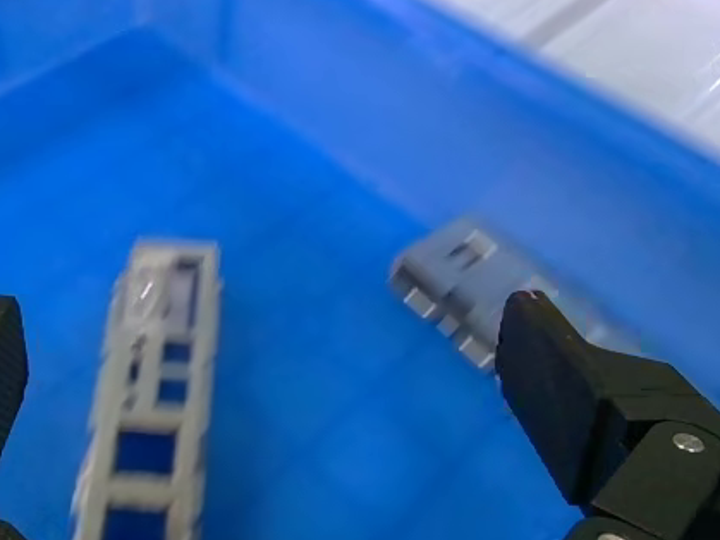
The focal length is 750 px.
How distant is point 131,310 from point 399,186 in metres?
0.11

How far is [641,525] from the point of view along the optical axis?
0.10m

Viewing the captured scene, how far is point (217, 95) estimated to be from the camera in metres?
0.31

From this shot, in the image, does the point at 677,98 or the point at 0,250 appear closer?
the point at 0,250

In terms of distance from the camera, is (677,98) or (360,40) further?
(677,98)

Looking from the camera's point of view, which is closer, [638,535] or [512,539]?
[638,535]

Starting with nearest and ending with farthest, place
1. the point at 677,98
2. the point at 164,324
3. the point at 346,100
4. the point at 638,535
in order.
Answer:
the point at 638,535 → the point at 164,324 → the point at 346,100 → the point at 677,98

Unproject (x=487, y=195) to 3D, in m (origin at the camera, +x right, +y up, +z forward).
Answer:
(0.039, 0.024, 0.253)

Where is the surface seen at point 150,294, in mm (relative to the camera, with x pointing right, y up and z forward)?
(-63, -7, 217)

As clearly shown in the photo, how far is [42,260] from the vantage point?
0.24 metres

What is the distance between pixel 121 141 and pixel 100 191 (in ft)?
0.09

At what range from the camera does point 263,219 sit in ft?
0.88

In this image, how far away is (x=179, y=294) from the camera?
0.720 feet

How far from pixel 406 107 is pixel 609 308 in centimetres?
8.9

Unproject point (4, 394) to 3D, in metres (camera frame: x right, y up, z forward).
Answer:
(-0.067, -0.024, 0.131)

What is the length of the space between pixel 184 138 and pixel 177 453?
0.15 m

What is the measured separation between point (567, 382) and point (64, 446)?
143 mm

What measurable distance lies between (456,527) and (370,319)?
70mm

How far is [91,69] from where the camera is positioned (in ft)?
1.00

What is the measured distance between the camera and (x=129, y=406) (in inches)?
7.49

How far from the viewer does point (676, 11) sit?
1.371 feet

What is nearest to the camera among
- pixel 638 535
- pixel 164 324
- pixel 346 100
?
pixel 638 535

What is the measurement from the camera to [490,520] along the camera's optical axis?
8.48 inches
